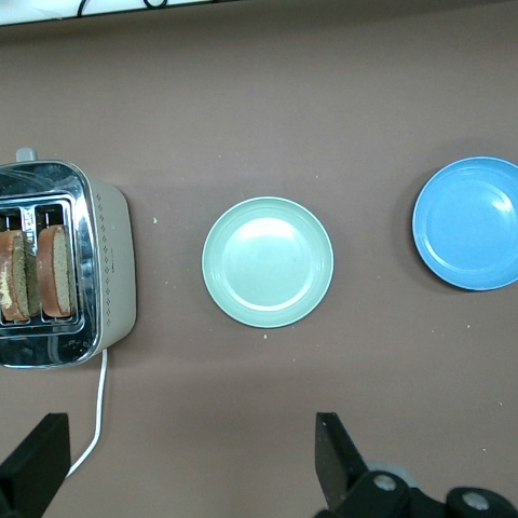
From the end effector fingertips to the toaster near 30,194 it is 416 mm.
The displacement from the fingertips to the slice near 52,242 in the end-effector frame is 176 mm to the left, 60 mm up and 301 mm forward.
